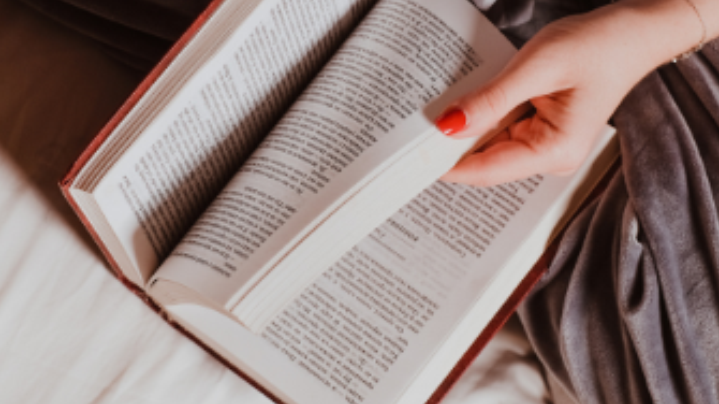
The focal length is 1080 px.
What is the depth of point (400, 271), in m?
0.539
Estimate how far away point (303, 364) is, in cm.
53.0
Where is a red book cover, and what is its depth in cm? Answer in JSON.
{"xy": [155, 306], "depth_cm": 58.3}
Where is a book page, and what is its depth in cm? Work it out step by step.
Pixel: (389, 301)
Edges: (269, 387), (574, 177)
Apparent span = √((574 − 269)² + (387 − 177)²) = 370 px
Physical span ≈ 18.3 cm
Distance = focal length × physical span ÷ apparent span = 1080 × 18.3 ÷ 370 = 53.4 cm
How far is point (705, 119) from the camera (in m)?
0.600
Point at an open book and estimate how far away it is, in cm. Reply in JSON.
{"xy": [325, 177], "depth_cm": 50.5}
